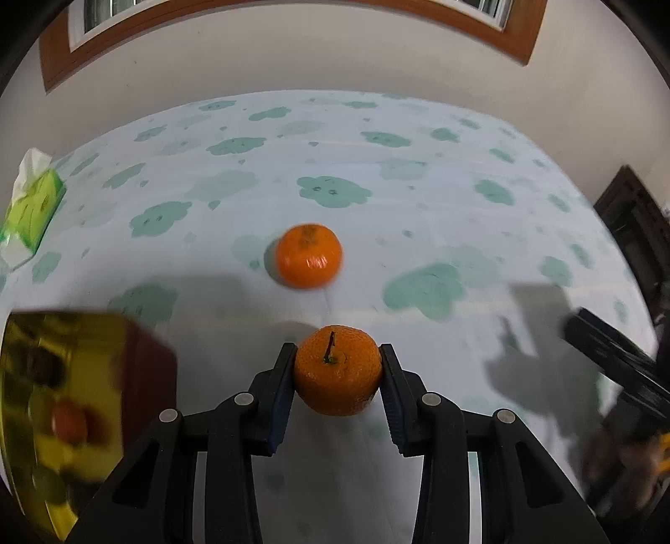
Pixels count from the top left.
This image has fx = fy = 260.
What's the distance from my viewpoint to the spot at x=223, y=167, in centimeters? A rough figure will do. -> That's 23 cm.
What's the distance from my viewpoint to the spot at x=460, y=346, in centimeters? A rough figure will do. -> That's 16 cm.
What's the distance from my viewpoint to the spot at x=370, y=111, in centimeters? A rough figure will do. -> That's 34 cm.
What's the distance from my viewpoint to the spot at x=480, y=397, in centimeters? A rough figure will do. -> That's 14 cm.
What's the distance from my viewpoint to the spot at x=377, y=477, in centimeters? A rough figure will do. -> That's 11 cm.
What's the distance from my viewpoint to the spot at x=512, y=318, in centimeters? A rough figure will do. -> That's 17 cm.
